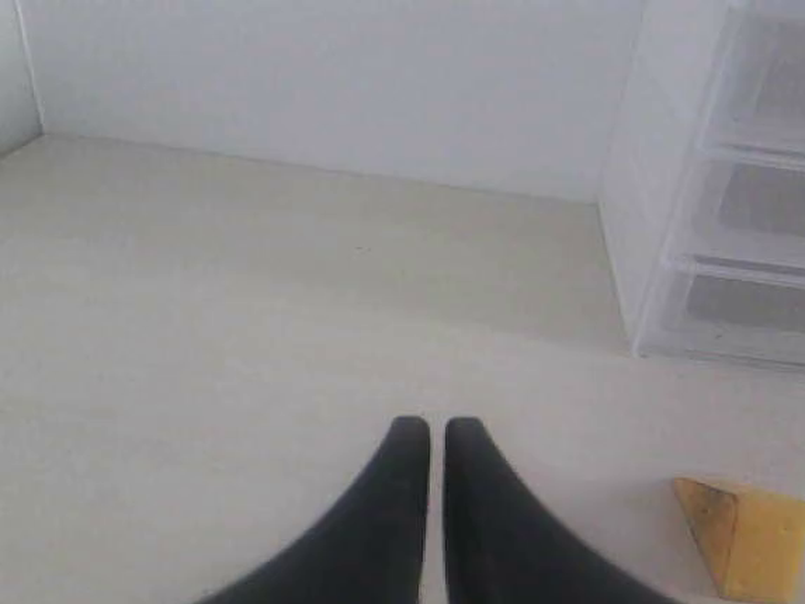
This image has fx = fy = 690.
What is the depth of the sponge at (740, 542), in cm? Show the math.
Actual span: about 5.1 cm
Opposite edges: (692, 536), (803, 552)
Span in the image = sqrt((803 - 692)^2 + (552 - 536)^2) = 112 px
Depth = focal length * actual span / span in the image = 690 * 5.1 / 112 = 31.4 cm
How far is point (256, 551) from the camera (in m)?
0.32
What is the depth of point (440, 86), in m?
0.63
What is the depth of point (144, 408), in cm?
39.1
